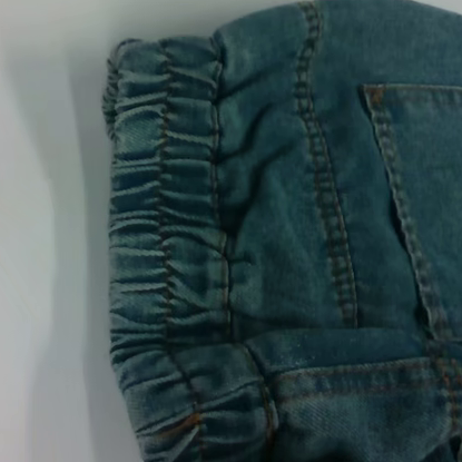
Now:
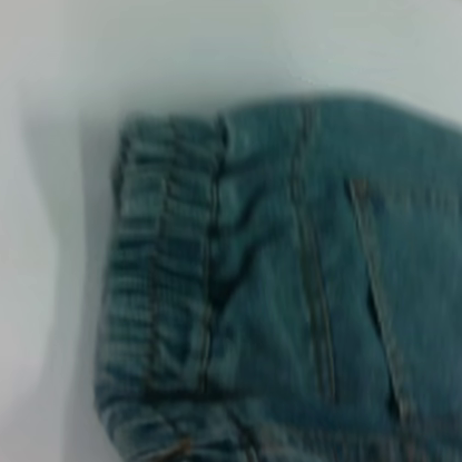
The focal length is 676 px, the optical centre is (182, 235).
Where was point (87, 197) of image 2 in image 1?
[85, 135]
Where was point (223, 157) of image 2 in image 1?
[222, 78]
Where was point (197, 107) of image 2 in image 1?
[193, 27]
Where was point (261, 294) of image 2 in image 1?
[273, 215]
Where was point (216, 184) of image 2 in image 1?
[216, 106]
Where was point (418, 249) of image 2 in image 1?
[442, 151]
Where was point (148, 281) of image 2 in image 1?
[154, 213]
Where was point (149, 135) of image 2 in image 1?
[141, 63]
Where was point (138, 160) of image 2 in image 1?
[131, 92]
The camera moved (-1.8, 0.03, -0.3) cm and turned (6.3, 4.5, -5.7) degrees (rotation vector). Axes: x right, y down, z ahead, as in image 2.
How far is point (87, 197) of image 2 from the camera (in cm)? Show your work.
Same point in image 1: (85, 135)
Lens distortion: small
With the camera's turn undone = (85, 135) rotated by (-6.3, -4.5, 5.7) degrees = (38, 197)
Parallax in x = 38 - 87 = -49 px
Pixels from centre = 38 - 182 = -144 px
Depth = (focal length * move right - pixels from centre * move ahead) / parallax = (676 * (-1.8) - (-144) * (-0.3)) / (-49) = (-1216.8 - 43.2) / (-49) = -1260 / (-49) = 25.7 cm
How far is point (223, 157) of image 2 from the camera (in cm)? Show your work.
Same point in image 1: (222, 78)
Lens distortion: small
With the camera's turn undone = (222, 78) rotated by (-6.3, -4.5, 5.7) degrees = (180, 157)
Parallax in x = 180 - 223 = -43 px
Pixels from centre = 180 - 182 = -2 px
Depth = (focal length * move right - pixels from centre * move ahead) / parallax = (676 * (-1.8) - (-2) * (-0.3)) / (-43) = (-1216.8 - 0.6) / (-43) = -1217.4 / (-43) = 28.3 cm
